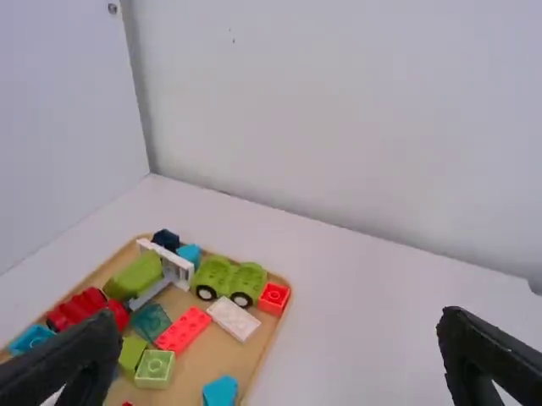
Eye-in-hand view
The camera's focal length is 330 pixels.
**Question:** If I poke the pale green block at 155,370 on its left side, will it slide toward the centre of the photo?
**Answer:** Yes.

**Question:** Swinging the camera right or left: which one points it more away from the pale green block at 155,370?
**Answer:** Right.

